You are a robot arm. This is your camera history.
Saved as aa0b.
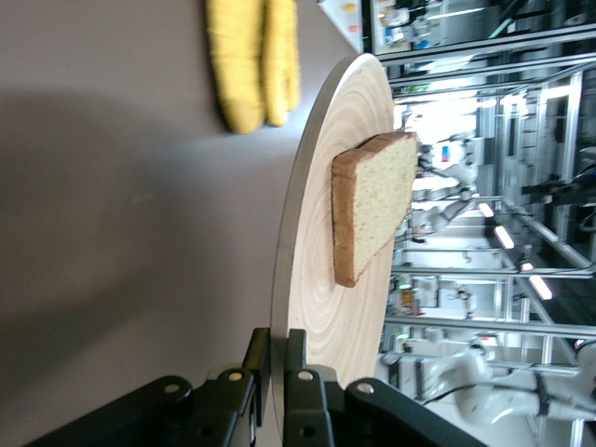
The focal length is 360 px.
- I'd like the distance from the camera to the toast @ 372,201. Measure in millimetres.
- 299mm
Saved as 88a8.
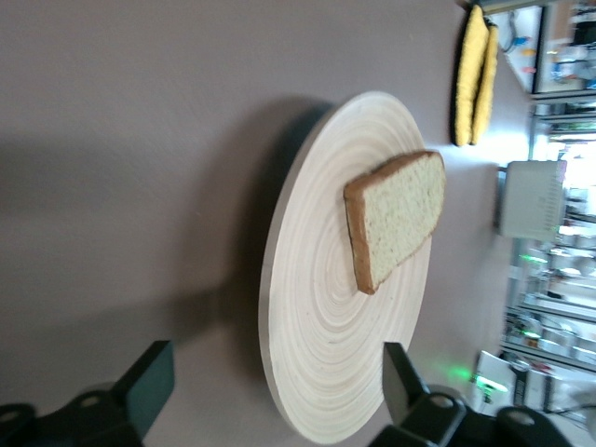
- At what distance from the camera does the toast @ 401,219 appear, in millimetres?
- 367mm
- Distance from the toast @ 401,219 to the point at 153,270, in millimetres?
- 253mm
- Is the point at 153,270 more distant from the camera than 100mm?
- Yes
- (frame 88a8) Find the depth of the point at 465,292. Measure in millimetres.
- 894mm
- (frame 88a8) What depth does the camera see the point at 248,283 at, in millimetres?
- 257mm
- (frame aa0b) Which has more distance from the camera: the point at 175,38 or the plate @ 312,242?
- The point at 175,38
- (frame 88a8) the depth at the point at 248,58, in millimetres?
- 233mm
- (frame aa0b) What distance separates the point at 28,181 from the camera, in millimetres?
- 190mm
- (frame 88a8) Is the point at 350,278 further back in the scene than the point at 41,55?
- Yes
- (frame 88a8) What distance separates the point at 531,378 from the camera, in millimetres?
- 1116mm
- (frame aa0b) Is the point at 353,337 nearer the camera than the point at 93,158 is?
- No
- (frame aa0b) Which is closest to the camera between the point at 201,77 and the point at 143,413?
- The point at 143,413
